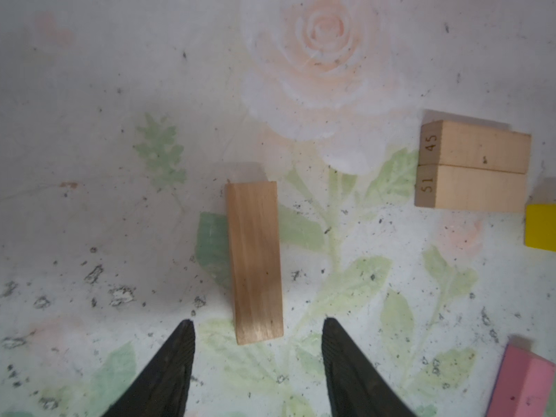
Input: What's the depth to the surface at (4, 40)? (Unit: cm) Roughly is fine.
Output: 9 cm
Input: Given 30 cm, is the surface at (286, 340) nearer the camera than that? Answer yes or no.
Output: Yes
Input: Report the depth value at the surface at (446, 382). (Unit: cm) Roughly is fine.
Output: 18 cm
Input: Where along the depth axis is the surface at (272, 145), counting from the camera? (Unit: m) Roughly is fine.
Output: 0.13 m
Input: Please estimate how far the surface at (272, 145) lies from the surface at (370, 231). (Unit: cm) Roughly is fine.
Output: 8 cm
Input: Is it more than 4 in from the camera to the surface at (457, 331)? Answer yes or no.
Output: Yes
